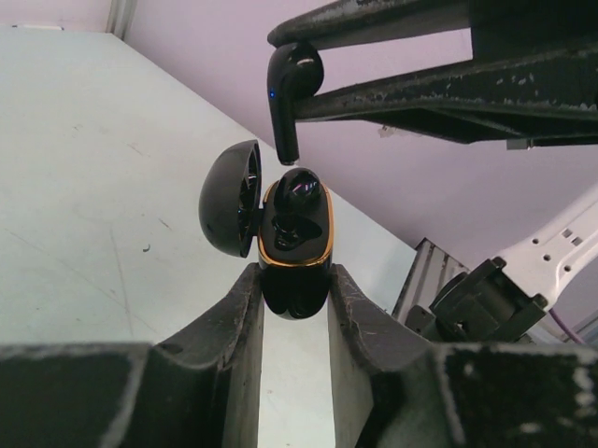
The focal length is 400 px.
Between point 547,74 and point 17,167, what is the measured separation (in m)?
0.47

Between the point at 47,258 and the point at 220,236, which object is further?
the point at 47,258

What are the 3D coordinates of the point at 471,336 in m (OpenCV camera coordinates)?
(0.157, 0.103, 0.362)

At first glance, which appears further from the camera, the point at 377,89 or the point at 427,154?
the point at 427,154

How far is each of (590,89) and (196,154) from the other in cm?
54.9

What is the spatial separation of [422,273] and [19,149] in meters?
0.55

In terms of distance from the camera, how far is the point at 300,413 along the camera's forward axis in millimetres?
343

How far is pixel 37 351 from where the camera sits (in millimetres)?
35

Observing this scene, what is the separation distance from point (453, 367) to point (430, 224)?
71.0 centimetres

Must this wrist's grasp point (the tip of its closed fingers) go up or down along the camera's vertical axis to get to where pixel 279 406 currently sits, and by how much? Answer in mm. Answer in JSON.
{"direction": "down", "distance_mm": 137}

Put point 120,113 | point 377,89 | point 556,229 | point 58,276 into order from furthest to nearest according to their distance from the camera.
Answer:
1. point 120,113
2. point 556,229
3. point 58,276
4. point 377,89

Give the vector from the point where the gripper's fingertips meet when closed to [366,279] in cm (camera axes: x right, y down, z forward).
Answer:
(9.1, 5.7, 39.3)

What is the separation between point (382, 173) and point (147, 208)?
1.370ft

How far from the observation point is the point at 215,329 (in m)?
0.09

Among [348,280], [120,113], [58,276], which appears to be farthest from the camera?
[120,113]

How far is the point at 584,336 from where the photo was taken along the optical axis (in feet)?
2.13

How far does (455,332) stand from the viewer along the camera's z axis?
37.8 centimetres

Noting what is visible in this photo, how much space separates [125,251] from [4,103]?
258 mm

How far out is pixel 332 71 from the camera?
2.267ft

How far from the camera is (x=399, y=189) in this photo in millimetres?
710

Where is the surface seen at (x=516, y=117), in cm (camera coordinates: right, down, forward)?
(6.4, -3.1, 11.6)

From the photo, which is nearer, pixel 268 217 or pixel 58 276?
pixel 268 217

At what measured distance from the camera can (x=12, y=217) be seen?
0.36 meters

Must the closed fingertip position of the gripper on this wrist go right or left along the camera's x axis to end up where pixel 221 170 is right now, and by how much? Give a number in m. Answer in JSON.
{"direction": "left", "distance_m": 0.023}

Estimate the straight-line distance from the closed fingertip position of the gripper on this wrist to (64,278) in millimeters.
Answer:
273

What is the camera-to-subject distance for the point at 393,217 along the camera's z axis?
733 mm

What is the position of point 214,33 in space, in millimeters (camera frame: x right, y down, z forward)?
(-155, -351, 738)
